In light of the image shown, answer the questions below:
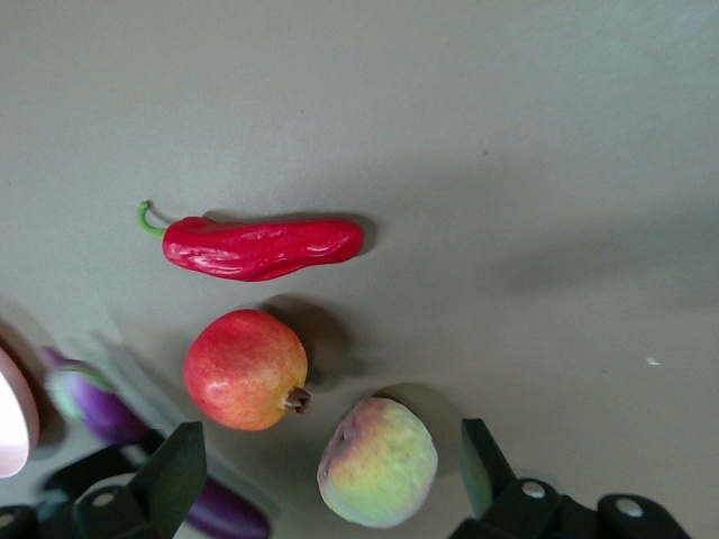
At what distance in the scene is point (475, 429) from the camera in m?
0.137

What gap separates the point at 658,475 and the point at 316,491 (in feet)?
0.820

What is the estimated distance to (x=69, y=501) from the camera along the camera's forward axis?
293 millimetres

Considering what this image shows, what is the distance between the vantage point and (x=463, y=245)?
25.9 centimetres

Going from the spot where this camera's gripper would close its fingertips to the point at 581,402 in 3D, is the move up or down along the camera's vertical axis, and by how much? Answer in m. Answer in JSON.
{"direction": "down", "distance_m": 0.021}

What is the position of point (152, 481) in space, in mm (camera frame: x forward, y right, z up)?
(114, -55, -55)

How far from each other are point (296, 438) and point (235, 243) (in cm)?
17.6

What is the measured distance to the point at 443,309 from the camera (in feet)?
0.907

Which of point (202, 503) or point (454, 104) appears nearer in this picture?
point (454, 104)

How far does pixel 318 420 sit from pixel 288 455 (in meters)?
0.052

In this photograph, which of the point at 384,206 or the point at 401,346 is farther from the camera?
the point at 401,346

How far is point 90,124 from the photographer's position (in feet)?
1.057

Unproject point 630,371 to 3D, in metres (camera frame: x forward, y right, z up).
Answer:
(0.250, 0.155, -0.058)

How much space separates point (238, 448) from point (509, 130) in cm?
33.3

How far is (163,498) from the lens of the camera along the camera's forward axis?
4.65 inches

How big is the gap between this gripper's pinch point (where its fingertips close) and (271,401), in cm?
11.7

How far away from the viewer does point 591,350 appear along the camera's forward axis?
0.254 m

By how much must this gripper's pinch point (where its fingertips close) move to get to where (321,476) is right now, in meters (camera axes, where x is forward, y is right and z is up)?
(0.111, -0.015, -0.071)

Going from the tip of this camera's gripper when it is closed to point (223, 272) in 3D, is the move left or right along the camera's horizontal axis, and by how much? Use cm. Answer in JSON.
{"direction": "left", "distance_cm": 7.8}

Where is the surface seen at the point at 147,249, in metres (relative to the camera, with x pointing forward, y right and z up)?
(0.343, -0.170, 0.017)

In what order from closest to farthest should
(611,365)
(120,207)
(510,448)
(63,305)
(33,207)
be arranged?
(611,365), (510,448), (120,207), (33,207), (63,305)

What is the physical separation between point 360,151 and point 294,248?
0.071 meters

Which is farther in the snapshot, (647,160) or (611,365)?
(611,365)

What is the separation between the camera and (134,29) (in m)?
0.286

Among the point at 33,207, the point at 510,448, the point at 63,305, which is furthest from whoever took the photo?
the point at 63,305

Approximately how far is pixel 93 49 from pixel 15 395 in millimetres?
338

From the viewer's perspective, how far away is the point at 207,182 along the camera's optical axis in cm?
30.4
